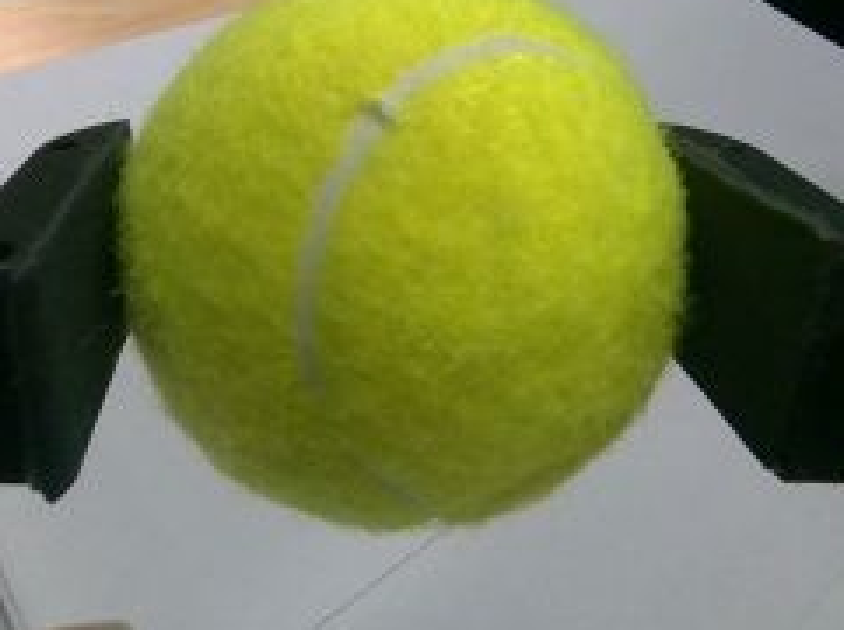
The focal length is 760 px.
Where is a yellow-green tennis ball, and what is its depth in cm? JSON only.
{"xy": [404, 208], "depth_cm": 7.6}
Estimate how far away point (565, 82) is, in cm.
8.1
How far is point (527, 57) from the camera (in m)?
0.08
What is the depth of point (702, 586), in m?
0.26
